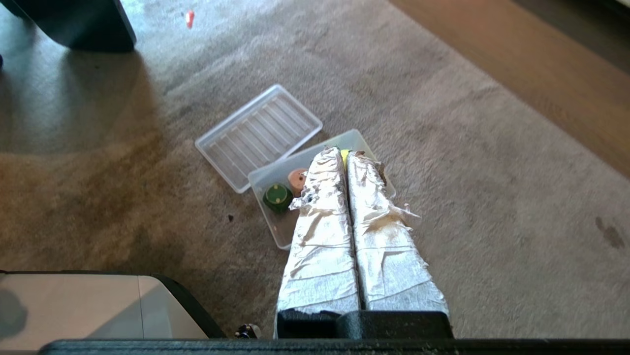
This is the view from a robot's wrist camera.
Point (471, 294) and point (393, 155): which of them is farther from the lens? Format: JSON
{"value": "point (393, 155)"}
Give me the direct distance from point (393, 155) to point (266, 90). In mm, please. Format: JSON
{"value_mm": 385}
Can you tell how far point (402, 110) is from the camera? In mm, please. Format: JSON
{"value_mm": 834}
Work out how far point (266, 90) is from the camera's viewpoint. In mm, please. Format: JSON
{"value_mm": 858}
